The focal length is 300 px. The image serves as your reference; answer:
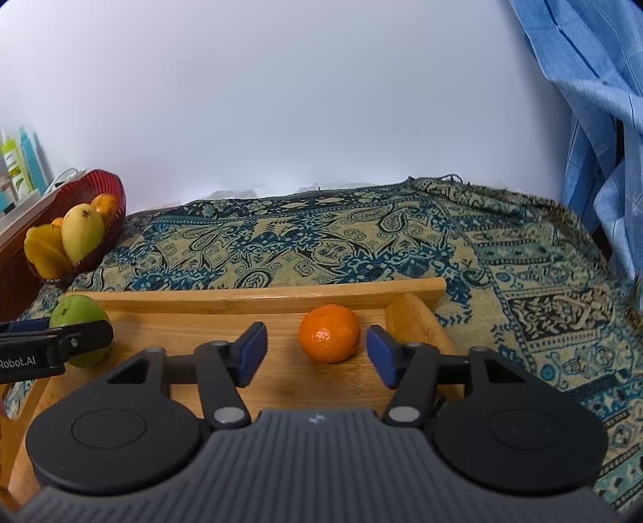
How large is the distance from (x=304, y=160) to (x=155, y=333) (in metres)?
0.371

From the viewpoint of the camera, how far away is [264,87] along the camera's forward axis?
16.70 inches

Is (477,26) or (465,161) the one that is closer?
(477,26)

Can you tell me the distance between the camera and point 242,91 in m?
0.431

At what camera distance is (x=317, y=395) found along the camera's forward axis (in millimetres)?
161

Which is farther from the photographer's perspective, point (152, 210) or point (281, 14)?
point (152, 210)

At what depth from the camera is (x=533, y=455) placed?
36 mm

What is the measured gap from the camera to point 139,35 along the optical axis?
360 millimetres

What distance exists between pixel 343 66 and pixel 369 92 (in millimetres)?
58

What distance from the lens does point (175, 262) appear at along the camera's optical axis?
0.322 metres

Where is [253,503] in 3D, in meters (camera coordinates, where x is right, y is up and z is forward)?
(-0.010, -0.038, 0.033)

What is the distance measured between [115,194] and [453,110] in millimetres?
562

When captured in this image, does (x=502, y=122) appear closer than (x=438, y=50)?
No

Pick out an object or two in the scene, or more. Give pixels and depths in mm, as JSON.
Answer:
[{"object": "orange fruit", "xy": [107, 204], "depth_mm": 375}]

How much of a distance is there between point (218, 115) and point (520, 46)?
0.535m

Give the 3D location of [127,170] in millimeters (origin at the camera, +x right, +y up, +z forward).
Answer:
(-415, 186, 534)

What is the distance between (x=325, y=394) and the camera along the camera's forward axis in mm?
161

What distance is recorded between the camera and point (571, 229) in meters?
0.276
